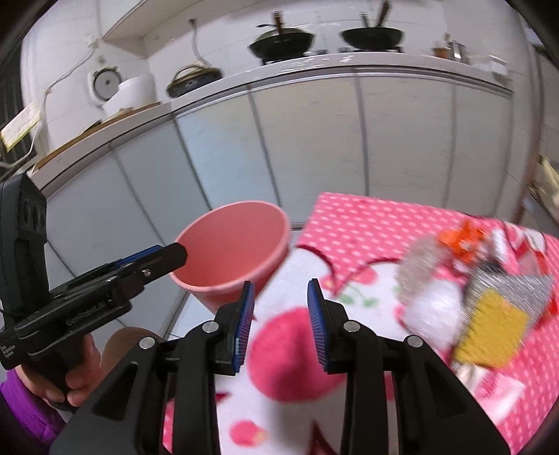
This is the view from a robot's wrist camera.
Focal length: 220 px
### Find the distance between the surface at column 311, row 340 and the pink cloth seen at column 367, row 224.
~0.190 m

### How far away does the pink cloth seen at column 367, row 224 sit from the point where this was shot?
~0.306 m

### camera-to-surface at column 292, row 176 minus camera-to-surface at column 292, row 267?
~0.614 m

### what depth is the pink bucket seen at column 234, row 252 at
~0.485 m

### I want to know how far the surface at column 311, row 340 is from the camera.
~0.196 m

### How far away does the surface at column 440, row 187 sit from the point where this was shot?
~0.740 m

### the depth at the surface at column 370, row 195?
~0.861 m

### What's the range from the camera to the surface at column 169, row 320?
~0.760 m

